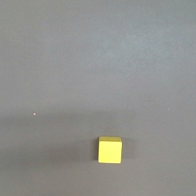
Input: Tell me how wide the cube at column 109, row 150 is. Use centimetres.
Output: 5.1 centimetres
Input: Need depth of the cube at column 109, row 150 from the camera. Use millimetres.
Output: 541 millimetres
